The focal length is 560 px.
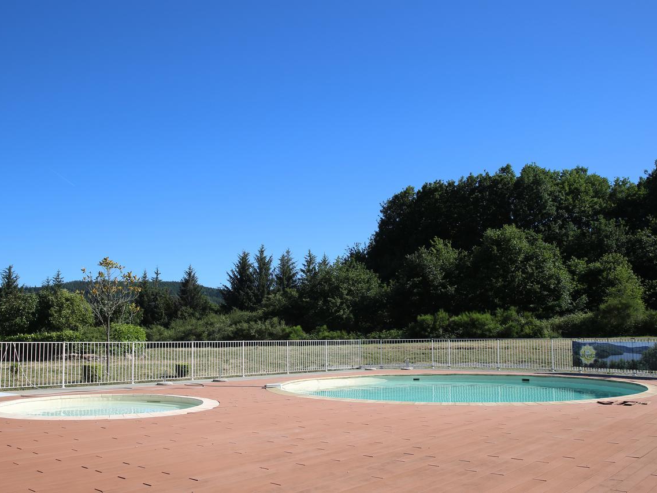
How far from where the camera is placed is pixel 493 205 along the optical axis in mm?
45817

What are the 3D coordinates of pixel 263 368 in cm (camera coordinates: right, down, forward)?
(-239, 446, 2056)

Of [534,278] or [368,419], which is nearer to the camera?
[368,419]

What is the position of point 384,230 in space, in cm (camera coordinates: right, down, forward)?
(517, -149, 5233)

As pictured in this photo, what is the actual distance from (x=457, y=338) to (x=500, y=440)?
72.7 feet

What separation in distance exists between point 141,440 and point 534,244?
34.0 m

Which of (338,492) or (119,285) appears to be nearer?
(338,492)

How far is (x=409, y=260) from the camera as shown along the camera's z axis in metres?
40.4

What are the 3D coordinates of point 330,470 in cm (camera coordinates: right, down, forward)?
(2, 224, 564)

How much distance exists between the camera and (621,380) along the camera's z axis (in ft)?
53.7

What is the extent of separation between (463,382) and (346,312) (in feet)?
67.8

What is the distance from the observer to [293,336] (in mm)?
34670

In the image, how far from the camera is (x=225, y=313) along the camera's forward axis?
59546 millimetres

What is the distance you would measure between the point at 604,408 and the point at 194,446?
25.2 ft

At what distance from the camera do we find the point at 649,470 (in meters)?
5.61

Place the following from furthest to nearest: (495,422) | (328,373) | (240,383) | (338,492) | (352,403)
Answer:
(328,373)
(240,383)
(352,403)
(495,422)
(338,492)

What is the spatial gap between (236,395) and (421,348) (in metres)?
13.3

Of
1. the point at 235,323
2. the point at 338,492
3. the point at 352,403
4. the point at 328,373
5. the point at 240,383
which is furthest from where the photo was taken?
the point at 235,323

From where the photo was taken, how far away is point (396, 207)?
5208 cm

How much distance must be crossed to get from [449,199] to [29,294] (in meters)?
32.9

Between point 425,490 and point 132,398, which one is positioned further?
point 132,398

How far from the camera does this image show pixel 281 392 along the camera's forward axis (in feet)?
45.7

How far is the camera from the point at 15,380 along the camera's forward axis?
16.0 metres
